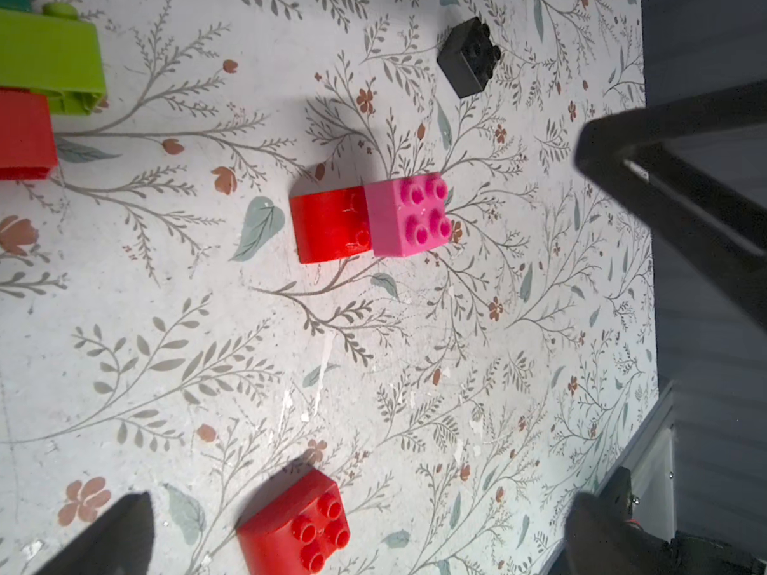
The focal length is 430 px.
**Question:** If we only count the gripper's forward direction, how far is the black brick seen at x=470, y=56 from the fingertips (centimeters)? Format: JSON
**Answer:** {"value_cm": 23.8}

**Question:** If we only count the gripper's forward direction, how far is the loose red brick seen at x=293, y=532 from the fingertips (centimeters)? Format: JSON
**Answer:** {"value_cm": 6.3}

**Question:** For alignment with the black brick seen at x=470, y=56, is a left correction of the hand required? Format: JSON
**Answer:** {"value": false}

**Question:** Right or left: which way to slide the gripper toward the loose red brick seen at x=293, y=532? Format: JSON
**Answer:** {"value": "left"}

